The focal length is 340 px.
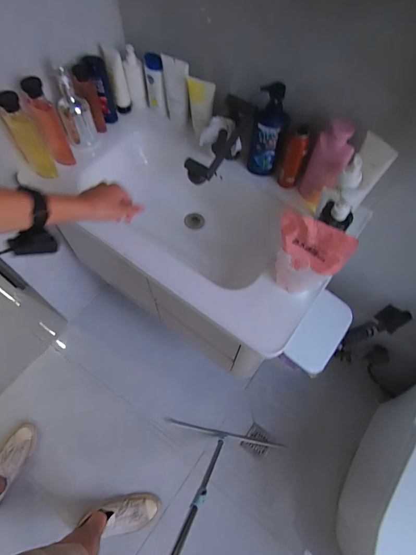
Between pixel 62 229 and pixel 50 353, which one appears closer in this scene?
pixel 62 229

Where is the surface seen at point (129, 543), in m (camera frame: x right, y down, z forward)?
(-0.293, 0.993, 1.253)

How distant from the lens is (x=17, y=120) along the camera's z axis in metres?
0.746

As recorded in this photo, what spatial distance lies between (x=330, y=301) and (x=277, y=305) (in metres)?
0.440

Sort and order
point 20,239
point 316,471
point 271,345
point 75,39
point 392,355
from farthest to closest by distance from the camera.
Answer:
point 316,471 → point 392,355 → point 75,39 → point 271,345 → point 20,239

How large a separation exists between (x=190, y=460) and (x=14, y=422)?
771mm

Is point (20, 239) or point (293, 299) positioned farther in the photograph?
point (293, 299)

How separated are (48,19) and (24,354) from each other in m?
1.295

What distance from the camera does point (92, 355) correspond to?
1.626 m

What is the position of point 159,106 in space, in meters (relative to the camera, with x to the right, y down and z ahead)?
(-0.143, -0.507, 0.995)

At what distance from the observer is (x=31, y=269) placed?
1419mm

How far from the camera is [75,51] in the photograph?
930 mm

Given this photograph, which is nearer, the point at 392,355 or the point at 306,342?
the point at 306,342

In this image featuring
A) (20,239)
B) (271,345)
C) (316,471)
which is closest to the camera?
(20,239)

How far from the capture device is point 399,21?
631mm

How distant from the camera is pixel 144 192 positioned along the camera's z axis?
1010 mm

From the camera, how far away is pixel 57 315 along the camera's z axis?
1.573 metres

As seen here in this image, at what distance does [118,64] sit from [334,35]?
0.538 metres

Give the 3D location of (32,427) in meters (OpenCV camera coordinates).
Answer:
(-0.706, 0.603, 1.351)

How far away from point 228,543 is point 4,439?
1.025 m

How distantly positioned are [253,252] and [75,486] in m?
1.230

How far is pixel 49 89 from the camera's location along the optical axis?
2.670ft

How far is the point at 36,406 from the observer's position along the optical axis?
4.904 ft
